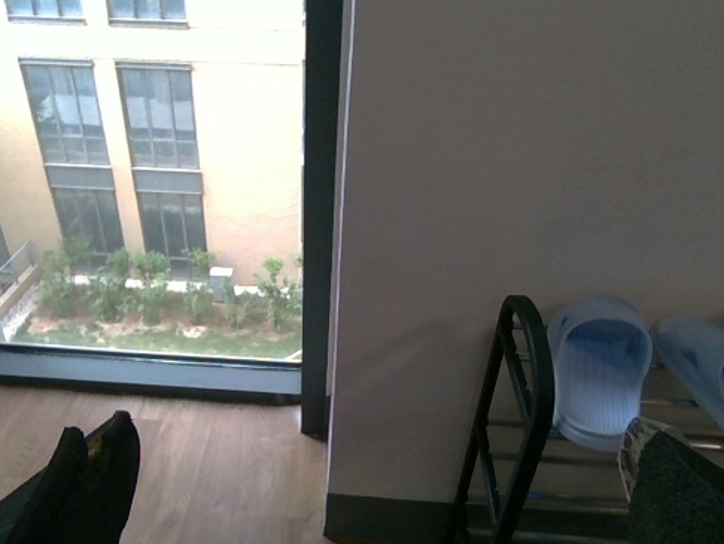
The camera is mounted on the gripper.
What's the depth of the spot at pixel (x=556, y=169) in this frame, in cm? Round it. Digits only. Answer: 56
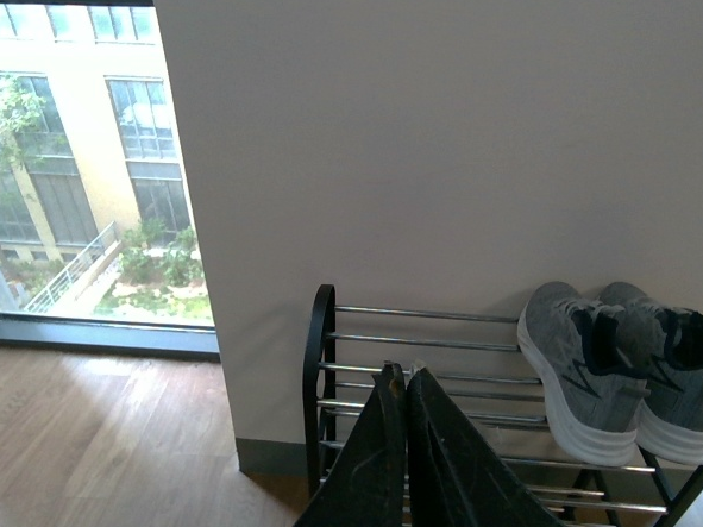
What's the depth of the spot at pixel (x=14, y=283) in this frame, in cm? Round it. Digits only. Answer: 129
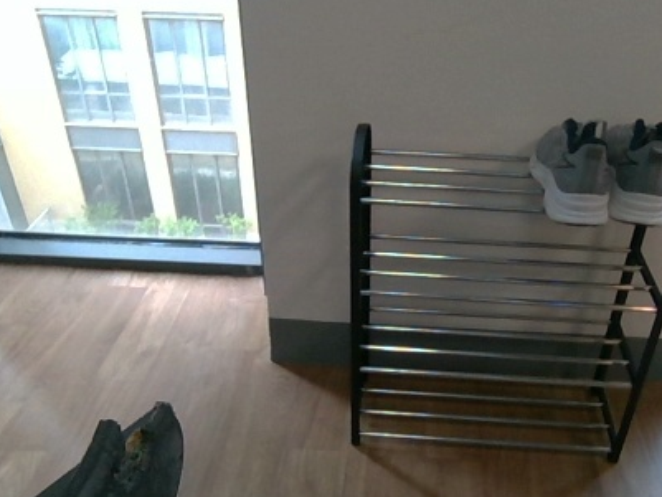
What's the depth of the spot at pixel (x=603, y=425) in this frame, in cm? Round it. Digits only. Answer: 110
